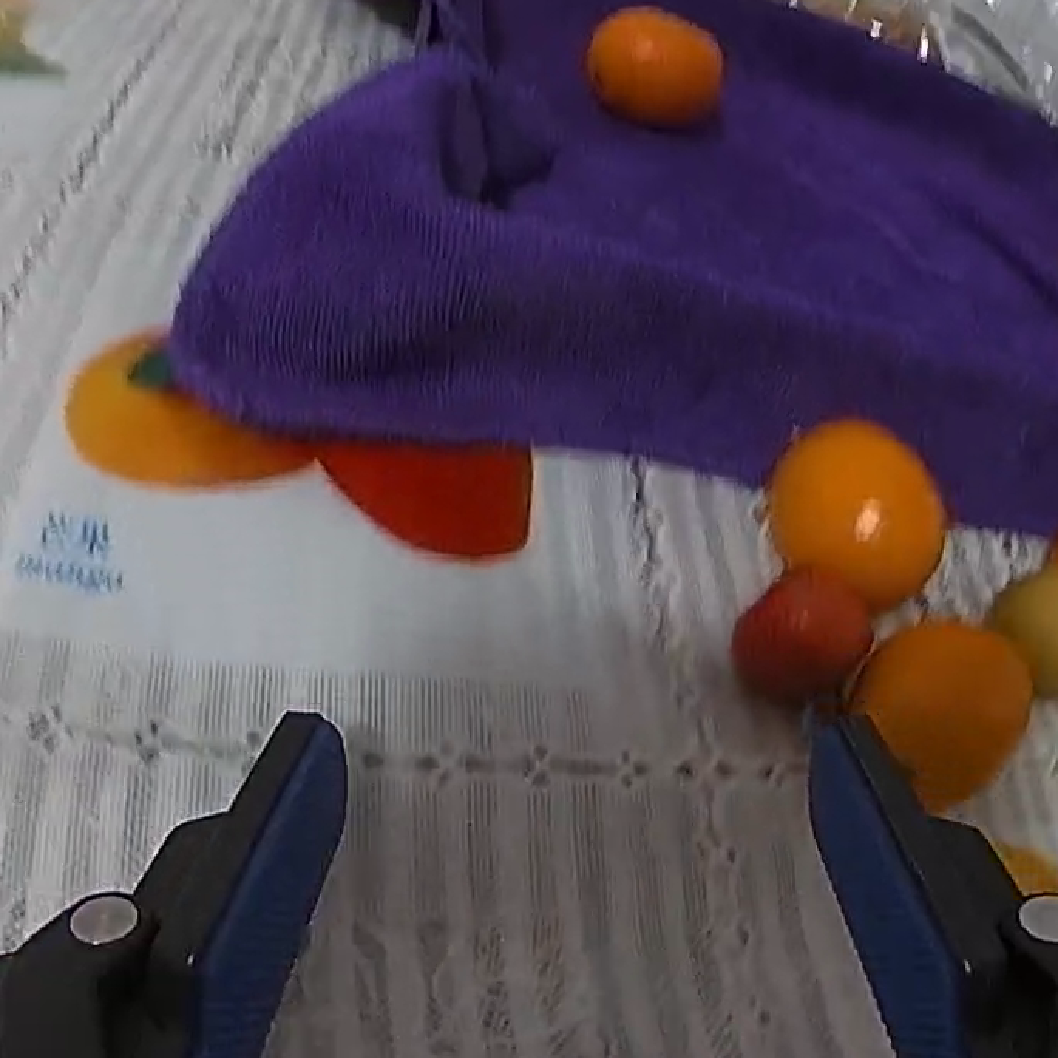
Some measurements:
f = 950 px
Compared with the orange seen at <854, 508>, the purple towel seen at <459, 257> sits to the left in the photo.
In this shot, the vertical image direction of the purple towel seen at <459, 257> with respect to the red fruit seen at <803, 634> is up.
The orange seen at <854, 508> is the target; the vertical direction the purple towel seen at <459, 257> needs to travel in the image is down.
